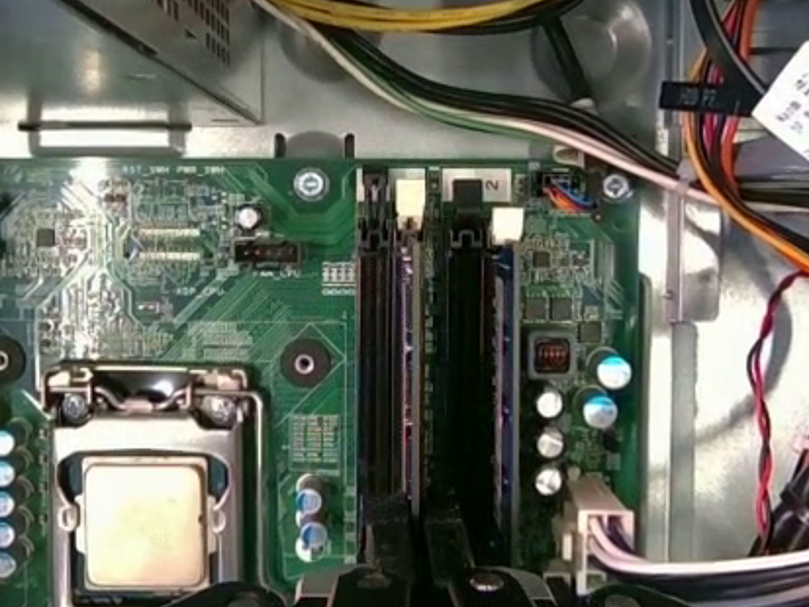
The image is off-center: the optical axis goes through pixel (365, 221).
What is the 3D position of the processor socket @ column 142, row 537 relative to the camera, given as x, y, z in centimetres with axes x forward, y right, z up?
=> (18.3, -5.3, -7.5)
